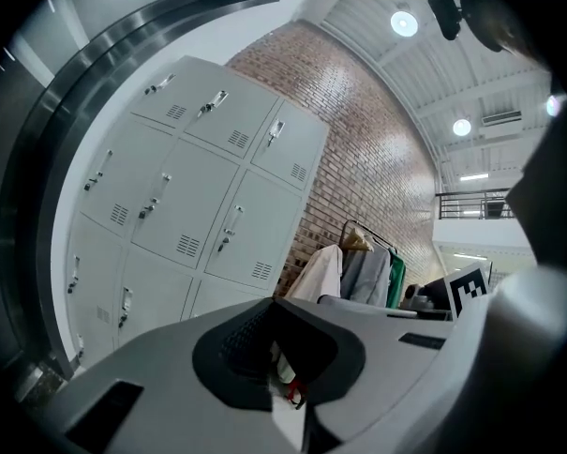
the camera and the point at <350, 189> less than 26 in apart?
No.
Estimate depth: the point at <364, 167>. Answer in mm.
Around 1466 mm.
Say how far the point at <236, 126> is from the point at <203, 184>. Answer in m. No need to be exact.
Around 0.28 m.
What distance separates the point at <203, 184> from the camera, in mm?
Around 448 mm.
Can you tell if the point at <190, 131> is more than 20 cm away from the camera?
Yes.
